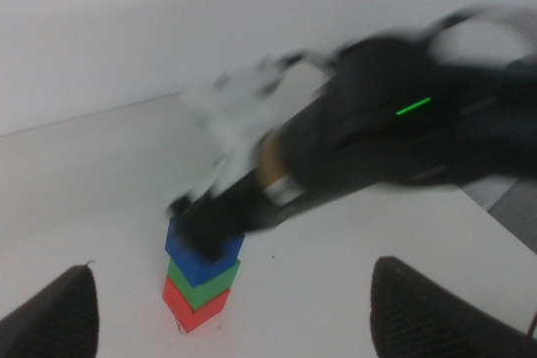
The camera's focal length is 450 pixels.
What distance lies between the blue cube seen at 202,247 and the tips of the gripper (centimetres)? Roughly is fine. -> 25 cm.
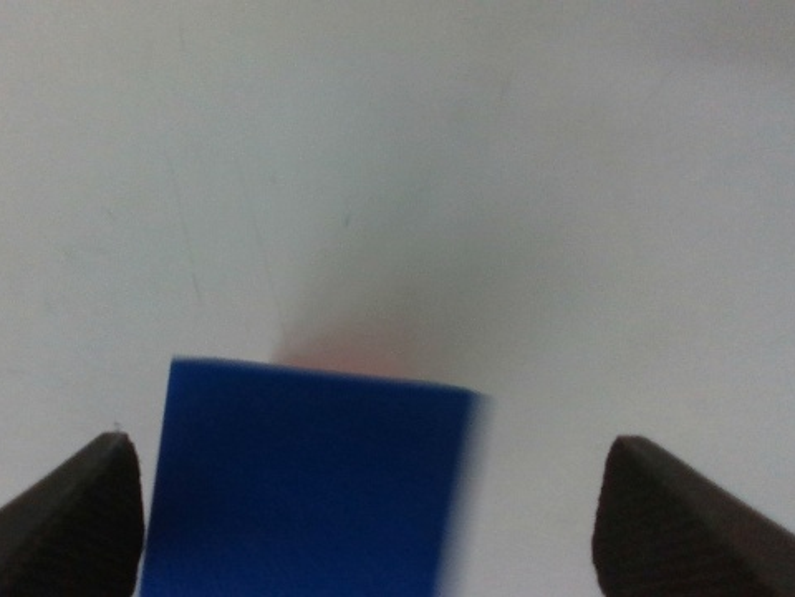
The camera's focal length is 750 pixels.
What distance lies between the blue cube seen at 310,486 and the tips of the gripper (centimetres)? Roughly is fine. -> 2 cm.
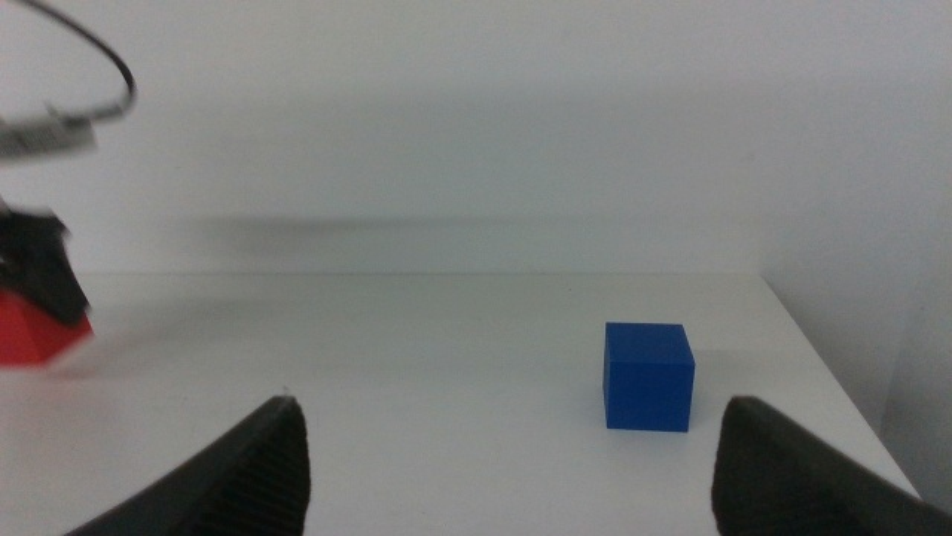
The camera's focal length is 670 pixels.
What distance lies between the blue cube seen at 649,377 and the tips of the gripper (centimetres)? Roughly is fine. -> 31 cm.
